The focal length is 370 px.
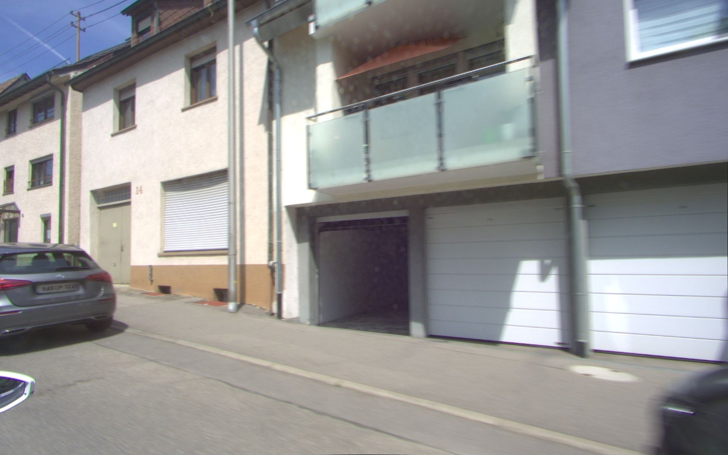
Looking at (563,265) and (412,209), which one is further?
(412,209)

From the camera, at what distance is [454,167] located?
5179 millimetres

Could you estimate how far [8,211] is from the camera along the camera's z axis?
50.1 feet

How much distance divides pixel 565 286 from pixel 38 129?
60.7 ft

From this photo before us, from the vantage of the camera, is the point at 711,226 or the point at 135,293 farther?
the point at 135,293

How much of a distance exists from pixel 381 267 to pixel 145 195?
22.9 feet

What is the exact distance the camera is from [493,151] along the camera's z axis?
4.90 metres

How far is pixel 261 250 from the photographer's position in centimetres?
805

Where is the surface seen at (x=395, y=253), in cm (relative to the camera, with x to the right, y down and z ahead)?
(98, 58, 1168)

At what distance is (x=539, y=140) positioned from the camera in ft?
16.8

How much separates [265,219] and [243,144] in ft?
6.00

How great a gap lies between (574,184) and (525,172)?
25.3 inches

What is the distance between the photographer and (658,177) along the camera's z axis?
4.91 metres

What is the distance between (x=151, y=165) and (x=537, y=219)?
9.85m

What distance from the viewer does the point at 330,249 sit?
8.71 m

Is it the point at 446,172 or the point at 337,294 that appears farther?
the point at 337,294

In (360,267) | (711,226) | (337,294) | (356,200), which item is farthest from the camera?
(360,267)

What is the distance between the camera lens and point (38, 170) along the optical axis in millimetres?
14557

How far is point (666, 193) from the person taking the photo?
5103mm

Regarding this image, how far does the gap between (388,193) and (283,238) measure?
253 cm

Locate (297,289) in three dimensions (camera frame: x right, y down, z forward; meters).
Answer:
(-1.42, 1.11, 7.87)

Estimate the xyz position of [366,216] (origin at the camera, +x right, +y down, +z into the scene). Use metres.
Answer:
(0.04, -0.35, 7.47)

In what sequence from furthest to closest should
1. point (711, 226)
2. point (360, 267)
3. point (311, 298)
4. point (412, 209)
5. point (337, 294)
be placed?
1. point (360, 267)
2. point (337, 294)
3. point (311, 298)
4. point (412, 209)
5. point (711, 226)
